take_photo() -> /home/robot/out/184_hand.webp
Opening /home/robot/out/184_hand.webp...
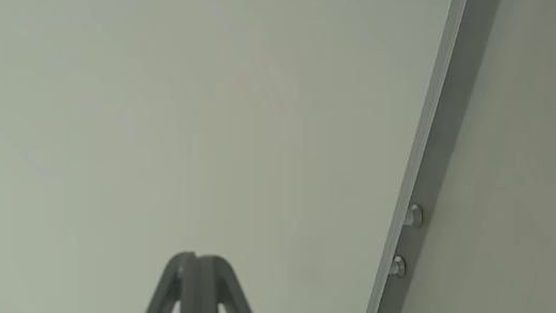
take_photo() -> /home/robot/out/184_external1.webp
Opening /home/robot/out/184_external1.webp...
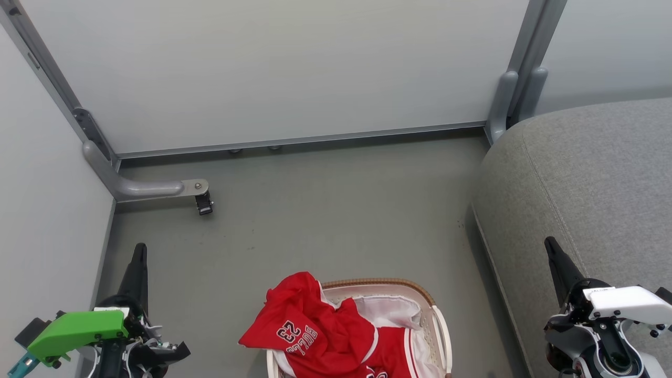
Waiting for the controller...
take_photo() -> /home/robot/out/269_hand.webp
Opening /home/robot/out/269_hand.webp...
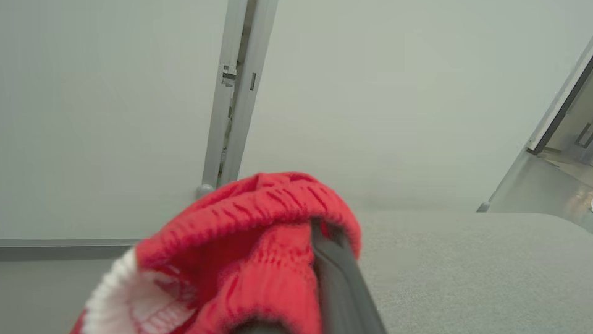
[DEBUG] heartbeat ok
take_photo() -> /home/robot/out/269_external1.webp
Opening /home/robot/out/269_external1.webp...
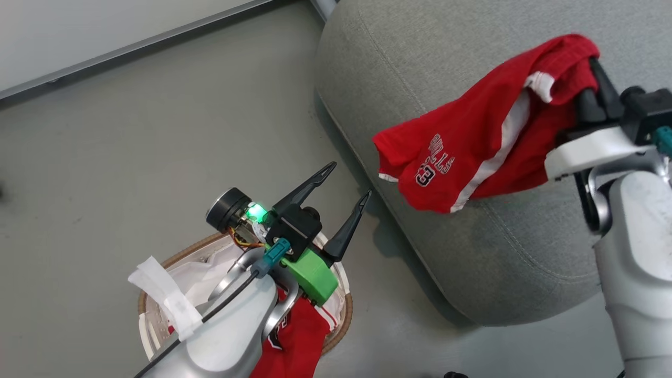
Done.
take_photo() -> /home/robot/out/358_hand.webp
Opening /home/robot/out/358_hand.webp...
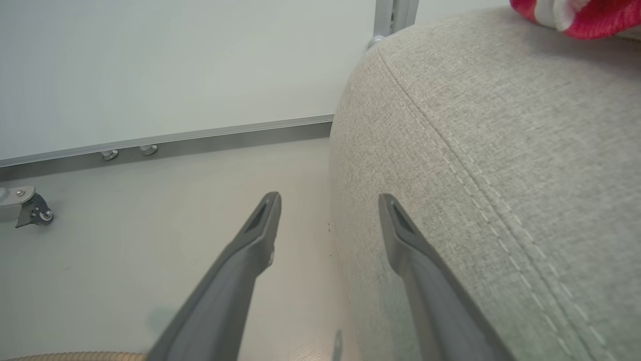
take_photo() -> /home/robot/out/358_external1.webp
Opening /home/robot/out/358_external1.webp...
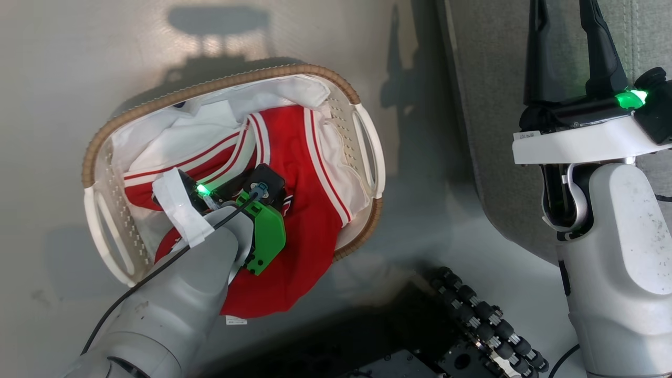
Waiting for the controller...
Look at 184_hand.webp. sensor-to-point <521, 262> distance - 0.664 m
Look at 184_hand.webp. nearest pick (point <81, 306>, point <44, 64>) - Point <44, 64>
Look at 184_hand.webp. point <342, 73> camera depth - 0.682 m
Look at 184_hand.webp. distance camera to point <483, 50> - 0.742 m
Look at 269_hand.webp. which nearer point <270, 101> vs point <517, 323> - Point <517, 323>
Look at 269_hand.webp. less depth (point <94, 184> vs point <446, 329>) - Point <446, 329>
